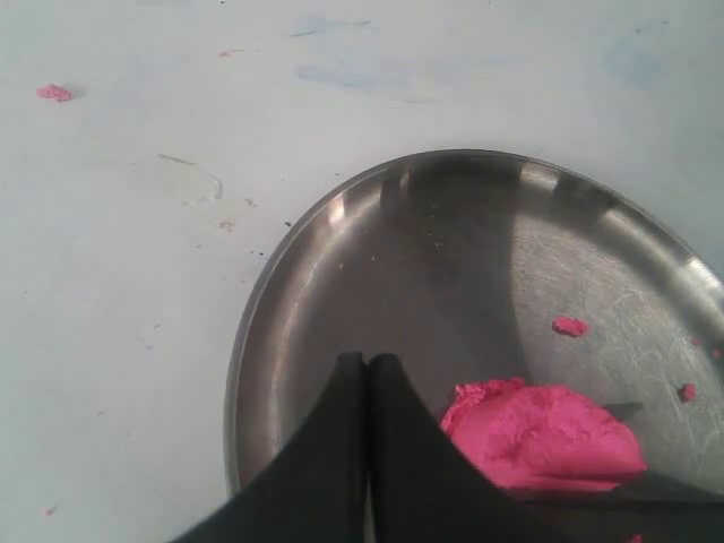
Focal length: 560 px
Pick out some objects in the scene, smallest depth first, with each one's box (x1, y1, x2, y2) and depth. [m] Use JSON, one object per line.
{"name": "pink play dough", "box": [441, 378, 647, 491], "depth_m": 0.196}
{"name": "pink play dough", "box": [36, 84, 72, 102], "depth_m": 0.248}
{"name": "pink play dough", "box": [552, 316, 589, 337], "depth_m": 0.259}
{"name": "round metal plate", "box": [225, 150, 724, 493], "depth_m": 0.261}
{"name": "pink play dough", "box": [679, 382, 697, 403], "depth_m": 0.261}

